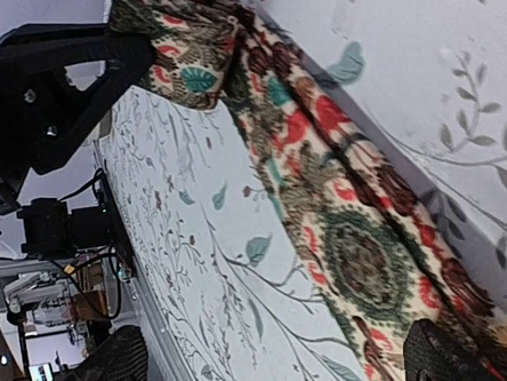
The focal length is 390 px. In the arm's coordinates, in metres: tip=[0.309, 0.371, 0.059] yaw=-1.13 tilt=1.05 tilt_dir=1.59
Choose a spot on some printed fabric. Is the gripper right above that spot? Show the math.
Printed fabric: at (378, 260)
Going straight down, the gripper lands at: (374, 301)
Gap right in the image ≈ 0.000 m
Gap up in the image ≈ 0.014 m
Image right, in the arm's axes = (cos(yaw), sin(yaw)) = (cos(-1.13), sin(-1.13)) = (0.427, -0.904)
Image up, in the arm's axes = (-sin(yaw), cos(yaw)) = (0.904, 0.427)
Move = gap right · image right + gap up · image up = 0.000 · (0.427, -0.904) + 0.014 · (0.904, 0.427) = (0.013, 0.006) m
Goal = tip + move = (0.309, 0.371) + (0.013, 0.006) = (0.322, 0.377) m
Length of the move = √(0.013² + 0.006²) = 0.014 m
Lined up (within 0.02 m)? 0.014 < 0.02, so yes
